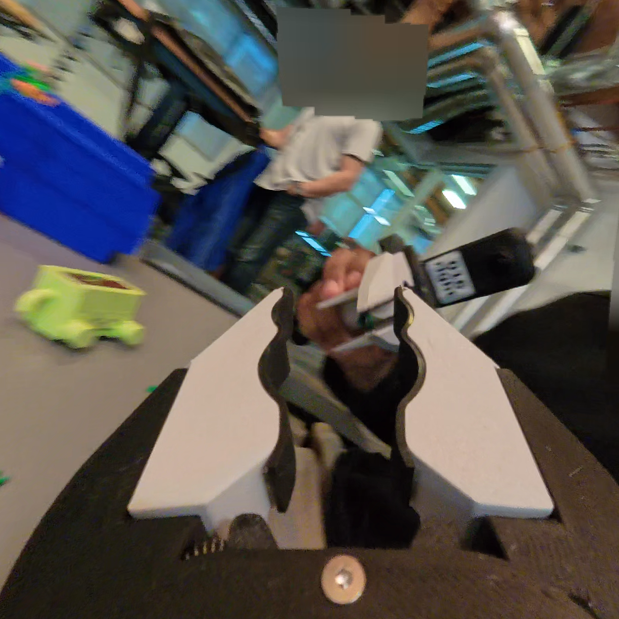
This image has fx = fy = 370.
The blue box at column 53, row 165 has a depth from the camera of 38.2 cm.
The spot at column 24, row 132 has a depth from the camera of 36.4 cm.
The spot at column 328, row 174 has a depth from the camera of 187.1 cm.
